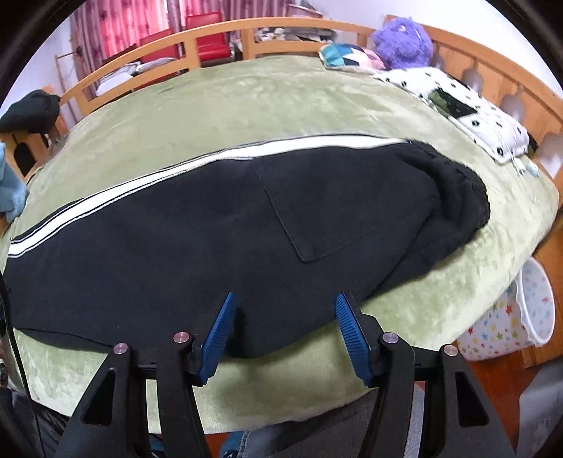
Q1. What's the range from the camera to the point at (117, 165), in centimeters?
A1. 33.1 centimeters

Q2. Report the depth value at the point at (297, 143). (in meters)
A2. 0.273 meters

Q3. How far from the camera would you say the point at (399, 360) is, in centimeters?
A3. 6.1 centimeters

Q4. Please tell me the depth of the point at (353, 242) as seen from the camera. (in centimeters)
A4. 17.4 centimeters

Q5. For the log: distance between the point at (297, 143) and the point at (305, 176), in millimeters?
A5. 89 millimeters

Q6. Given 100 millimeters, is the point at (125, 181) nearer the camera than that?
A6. no

